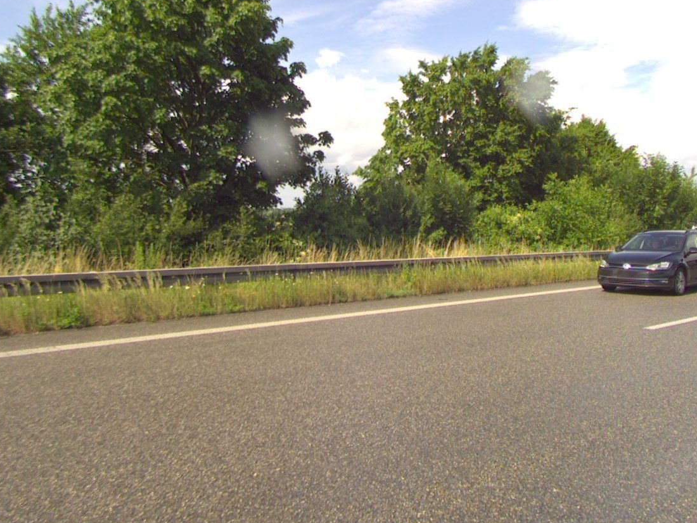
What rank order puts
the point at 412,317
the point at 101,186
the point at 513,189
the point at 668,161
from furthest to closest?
the point at 668,161
the point at 513,189
the point at 101,186
the point at 412,317

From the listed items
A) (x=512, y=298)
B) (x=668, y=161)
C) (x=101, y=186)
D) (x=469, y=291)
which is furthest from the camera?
(x=668, y=161)

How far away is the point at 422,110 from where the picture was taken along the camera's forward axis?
31.0 meters

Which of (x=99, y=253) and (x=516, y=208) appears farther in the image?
(x=516, y=208)

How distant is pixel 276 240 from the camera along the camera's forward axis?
1492 cm

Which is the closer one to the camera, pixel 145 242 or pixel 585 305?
pixel 585 305

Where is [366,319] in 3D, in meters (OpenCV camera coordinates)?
(0.28, 0.87, 9.84)

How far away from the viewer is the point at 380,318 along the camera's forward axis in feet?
32.6

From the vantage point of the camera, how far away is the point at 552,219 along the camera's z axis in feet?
79.3

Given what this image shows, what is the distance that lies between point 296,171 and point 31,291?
857cm

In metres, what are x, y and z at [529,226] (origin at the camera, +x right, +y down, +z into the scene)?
(6.52, -1.21, 22.67)

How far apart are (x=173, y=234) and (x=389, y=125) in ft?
57.4

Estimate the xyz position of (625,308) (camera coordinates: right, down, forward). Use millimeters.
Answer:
(4912, 795, 11227)

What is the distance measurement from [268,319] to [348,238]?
710 cm

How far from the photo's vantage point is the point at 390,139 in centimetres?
2915

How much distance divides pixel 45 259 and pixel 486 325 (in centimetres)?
808

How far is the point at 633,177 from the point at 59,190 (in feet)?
84.5

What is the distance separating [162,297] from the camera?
1027 centimetres

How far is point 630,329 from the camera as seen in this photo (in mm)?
8996

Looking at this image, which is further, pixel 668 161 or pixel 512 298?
pixel 668 161

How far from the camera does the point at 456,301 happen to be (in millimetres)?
12158

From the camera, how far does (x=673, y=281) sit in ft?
45.1

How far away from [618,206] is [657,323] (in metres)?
19.9
